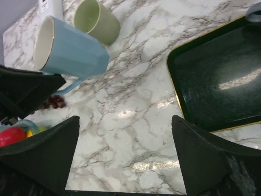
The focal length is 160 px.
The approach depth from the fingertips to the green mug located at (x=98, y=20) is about 281 mm.
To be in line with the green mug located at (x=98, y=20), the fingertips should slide 66 mm to the left.
